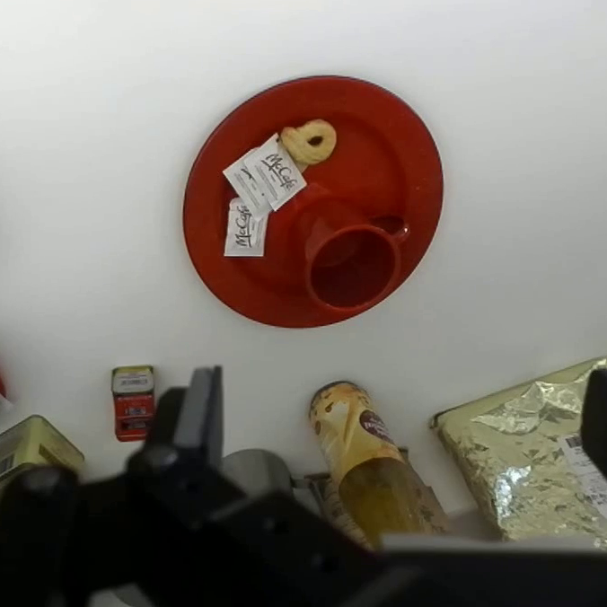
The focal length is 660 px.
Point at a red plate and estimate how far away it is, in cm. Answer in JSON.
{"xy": [230, 285], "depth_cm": 68.6}
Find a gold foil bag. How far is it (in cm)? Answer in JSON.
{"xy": [508, 436], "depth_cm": 80.0}
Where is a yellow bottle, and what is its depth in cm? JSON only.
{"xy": [359, 436], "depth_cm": 72.0}
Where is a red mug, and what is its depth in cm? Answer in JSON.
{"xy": [352, 266], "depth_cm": 65.8}
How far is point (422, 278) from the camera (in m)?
0.733
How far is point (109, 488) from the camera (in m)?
0.117
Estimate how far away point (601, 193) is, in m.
0.708
